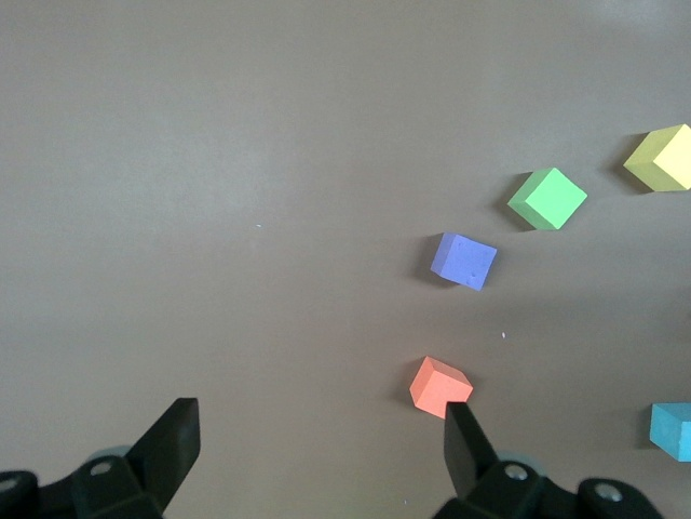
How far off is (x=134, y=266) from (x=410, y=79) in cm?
48.5

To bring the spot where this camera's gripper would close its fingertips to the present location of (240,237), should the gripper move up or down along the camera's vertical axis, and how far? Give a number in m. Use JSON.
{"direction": "up", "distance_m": 0.102}

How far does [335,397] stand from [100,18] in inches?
25.13

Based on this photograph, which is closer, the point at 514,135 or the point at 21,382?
the point at 514,135

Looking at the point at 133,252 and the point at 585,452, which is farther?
the point at 585,452

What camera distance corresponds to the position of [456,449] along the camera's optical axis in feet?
0.45

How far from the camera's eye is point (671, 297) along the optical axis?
2.062 ft

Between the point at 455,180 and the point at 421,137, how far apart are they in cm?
7.7

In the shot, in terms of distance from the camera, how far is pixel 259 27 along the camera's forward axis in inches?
22.74

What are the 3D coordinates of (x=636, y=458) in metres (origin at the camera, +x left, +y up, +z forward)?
(-0.458, -0.310, 0.660)

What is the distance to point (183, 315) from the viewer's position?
24.79 inches

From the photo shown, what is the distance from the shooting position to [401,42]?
581mm

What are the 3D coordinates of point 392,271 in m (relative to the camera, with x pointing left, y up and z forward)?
(-0.065, -0.012, 0.622)

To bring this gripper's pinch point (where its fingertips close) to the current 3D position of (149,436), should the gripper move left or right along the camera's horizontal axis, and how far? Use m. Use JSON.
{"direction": "left", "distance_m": 0.048}

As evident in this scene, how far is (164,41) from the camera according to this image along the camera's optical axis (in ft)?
1.90

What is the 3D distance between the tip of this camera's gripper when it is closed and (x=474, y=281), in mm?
437

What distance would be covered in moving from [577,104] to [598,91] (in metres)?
0.04

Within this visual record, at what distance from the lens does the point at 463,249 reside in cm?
55.6

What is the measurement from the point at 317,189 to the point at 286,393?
12.33 inches

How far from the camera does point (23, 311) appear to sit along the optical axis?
62.8cm

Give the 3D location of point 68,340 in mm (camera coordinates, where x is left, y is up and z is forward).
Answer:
(428, -116, 634)

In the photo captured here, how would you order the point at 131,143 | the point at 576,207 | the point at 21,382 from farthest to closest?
1. the point at 21,382
2. the point at 131,143
3. the point at 576,207

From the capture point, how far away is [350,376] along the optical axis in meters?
0.64

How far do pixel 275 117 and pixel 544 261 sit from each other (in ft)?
1.46

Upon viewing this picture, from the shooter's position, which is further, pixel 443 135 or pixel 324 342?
pixel 324 342

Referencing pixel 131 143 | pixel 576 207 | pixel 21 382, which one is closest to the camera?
pixel 576 207

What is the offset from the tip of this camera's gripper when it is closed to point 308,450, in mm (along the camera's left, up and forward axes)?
(54, -232, 494)
